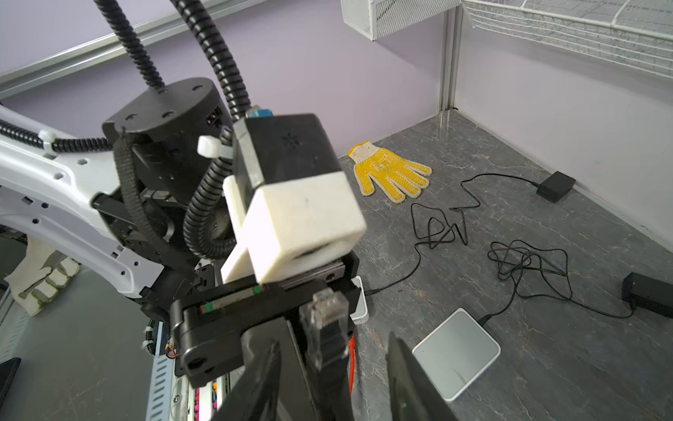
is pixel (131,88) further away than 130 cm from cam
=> No.
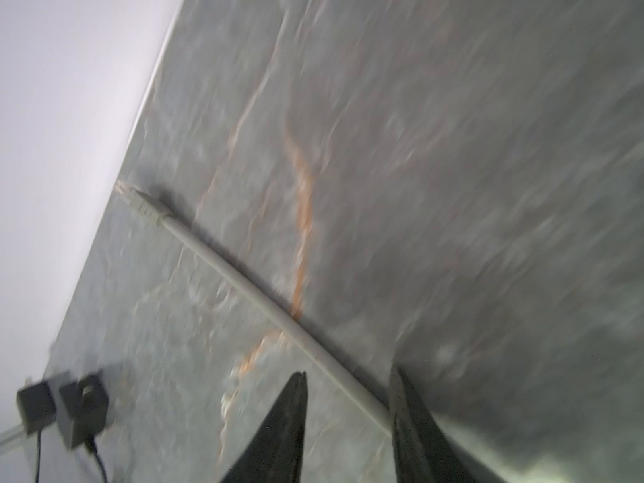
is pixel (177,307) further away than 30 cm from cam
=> No.
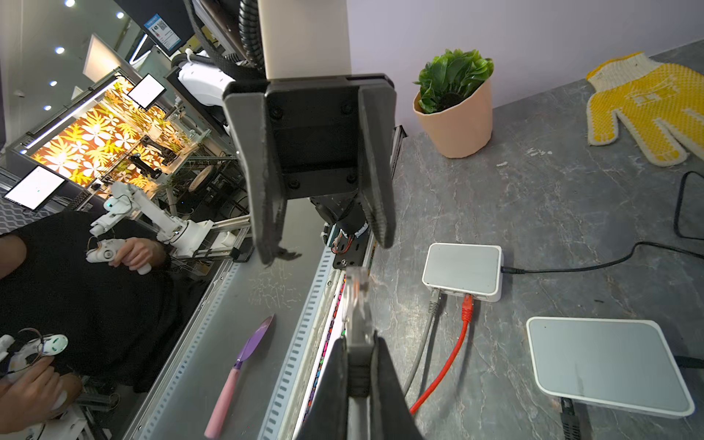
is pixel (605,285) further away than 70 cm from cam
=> No.
